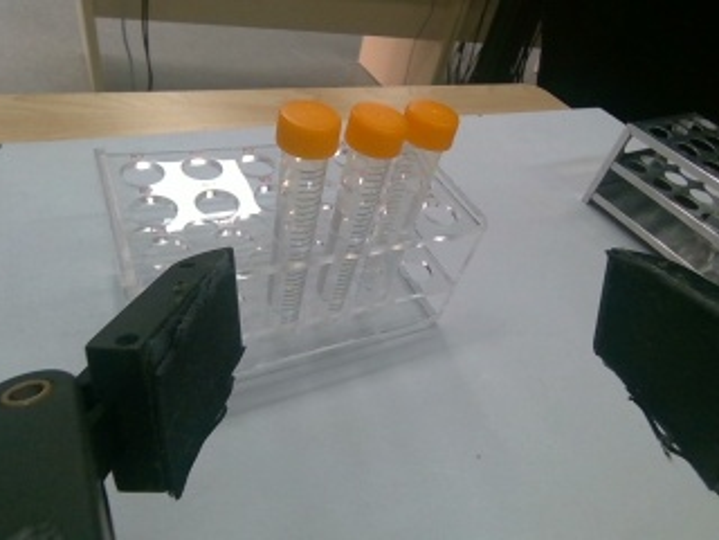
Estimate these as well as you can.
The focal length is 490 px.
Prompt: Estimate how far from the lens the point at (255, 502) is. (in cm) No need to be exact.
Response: 18

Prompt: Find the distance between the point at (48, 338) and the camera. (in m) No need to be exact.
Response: 0.21

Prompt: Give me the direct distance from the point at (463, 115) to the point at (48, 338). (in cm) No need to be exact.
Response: 45

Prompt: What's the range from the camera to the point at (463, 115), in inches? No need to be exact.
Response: 21

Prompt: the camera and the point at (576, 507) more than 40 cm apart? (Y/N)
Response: N

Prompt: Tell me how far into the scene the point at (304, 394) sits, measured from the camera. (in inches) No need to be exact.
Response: 9

